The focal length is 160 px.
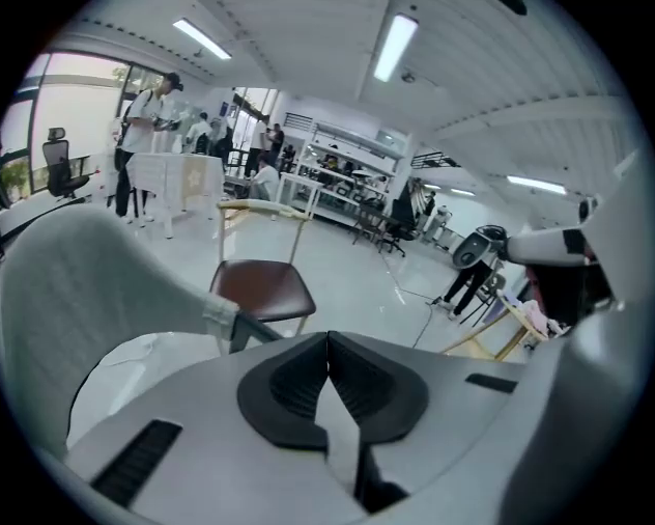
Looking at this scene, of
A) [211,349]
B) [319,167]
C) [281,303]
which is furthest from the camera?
[319,167]

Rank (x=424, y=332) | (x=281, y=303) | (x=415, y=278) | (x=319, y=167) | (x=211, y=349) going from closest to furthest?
(x=281, y=303) → (x=211, y=349) → (x=424, y=332) → (x=415, y=278) → (x=319, y=167)

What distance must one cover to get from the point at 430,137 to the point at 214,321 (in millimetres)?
4589

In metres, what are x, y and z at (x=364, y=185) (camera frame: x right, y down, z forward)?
(0.707, -1.480, 2.764)

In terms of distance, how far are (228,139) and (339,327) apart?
17.946 ft

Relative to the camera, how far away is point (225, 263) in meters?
0.63

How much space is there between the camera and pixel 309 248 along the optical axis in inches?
77.16

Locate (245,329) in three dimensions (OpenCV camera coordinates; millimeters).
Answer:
(-149, 123, 253)

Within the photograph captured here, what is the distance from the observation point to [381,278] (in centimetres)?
194.8

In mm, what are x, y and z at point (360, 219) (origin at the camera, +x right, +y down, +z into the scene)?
(620, -818, 2868)

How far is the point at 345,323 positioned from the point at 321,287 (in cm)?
39.6

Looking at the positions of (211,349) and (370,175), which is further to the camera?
(370,175)

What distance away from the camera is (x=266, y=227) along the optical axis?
204.5 cm

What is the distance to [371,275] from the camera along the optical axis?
6.310ft

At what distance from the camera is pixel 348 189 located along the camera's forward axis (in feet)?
9.77

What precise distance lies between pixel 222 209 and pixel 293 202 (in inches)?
109.13

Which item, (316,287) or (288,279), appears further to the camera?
(316,287)

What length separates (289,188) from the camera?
2838 mm

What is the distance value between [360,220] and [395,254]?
98.9 cm

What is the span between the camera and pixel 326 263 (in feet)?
5.92

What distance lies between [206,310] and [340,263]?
1726mm

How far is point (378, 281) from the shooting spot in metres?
1.85

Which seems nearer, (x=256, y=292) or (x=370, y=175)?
(x=256, y=292)
